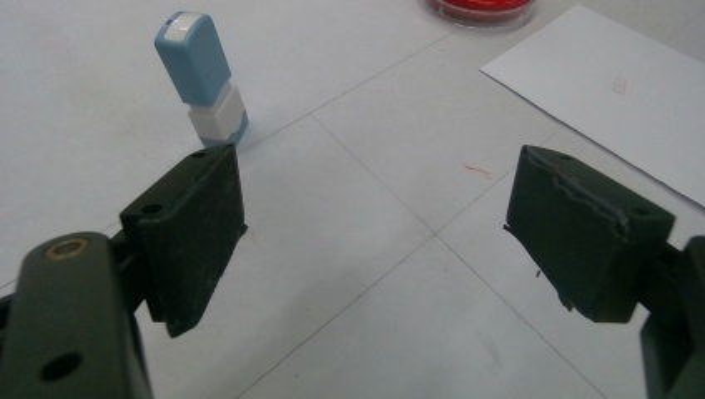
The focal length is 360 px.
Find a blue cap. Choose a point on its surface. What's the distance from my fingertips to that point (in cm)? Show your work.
Where the fingertips would meet: at (368, 184), depth ~ 10.8 cm
Blue cap: at (187, 42), depth ~ 13.0 cm
Forward = object depth - fingertip depth = 13.0 - 10.8 = 2.2 cm
Right of the fingertips ~ -6.5 cm
Down from the fingertips ~ -5.3 cm
Total distance = sqrt(forward**2 + right**2 + down**2) = sqrt(2.2**2 + (-6.5)**2 + (-5.3)**2) = 8.7 cm
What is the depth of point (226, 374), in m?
0.125
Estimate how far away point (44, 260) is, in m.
0.063
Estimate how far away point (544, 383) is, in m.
0.125
